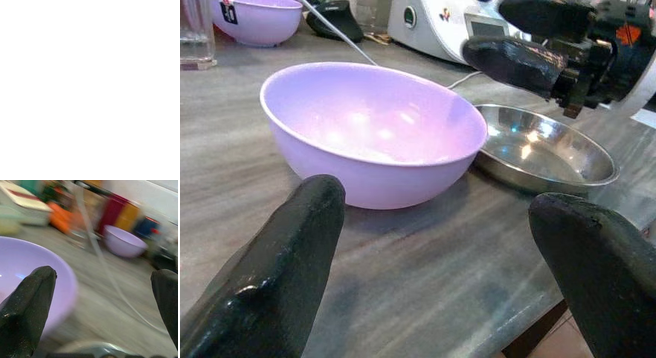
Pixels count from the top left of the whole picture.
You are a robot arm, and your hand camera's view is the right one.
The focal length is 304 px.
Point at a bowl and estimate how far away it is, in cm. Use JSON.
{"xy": [374, 126], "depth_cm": 26.4}
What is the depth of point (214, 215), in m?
0.178
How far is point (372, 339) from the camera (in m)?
0.141
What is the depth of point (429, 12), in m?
0.541
